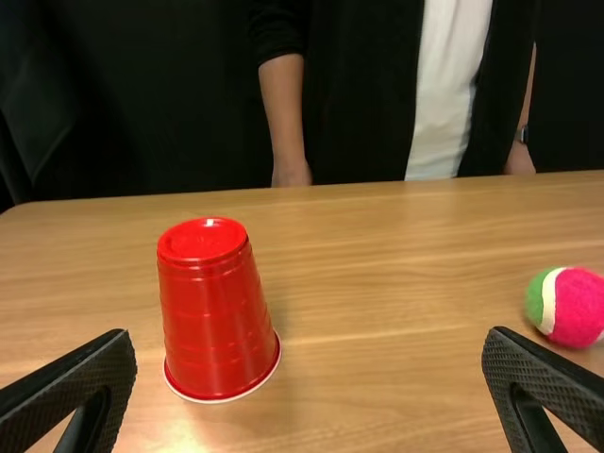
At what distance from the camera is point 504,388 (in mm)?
74

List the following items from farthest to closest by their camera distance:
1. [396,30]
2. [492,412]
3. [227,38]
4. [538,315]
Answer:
[227,38] > [396,30] > [538,315] > [492,412]

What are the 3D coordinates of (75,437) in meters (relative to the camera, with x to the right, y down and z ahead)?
(-0.039, 0.036, 0.062)

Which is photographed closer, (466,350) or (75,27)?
(466,350)

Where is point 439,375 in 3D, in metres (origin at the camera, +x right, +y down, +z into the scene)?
(0.105, 0.118, 0.287)

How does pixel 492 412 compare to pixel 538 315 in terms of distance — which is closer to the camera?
pixel 492 412

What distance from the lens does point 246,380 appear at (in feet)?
0.899

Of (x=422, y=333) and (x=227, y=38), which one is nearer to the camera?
(x=422, y=333)

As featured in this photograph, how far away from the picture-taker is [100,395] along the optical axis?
68mm

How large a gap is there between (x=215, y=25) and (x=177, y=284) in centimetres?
52.3

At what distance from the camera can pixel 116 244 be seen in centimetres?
47.1

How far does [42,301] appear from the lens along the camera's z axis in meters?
0.374

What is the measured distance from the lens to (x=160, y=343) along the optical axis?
1.050 ft

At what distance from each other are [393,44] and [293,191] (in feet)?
0.917

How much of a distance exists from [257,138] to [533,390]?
0.673 metres

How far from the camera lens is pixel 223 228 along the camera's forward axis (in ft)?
0.875

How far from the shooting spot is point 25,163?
0.601m

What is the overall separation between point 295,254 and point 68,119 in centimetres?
45.8

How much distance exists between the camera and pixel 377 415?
0.258 m

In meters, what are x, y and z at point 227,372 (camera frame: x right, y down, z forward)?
(-0.056, 0.106, 0.265)

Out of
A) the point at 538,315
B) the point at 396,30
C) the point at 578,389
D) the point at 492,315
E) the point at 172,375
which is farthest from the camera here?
the point at 396,30

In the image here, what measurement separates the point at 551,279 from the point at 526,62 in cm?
48.2

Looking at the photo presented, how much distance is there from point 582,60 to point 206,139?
81.2 cm
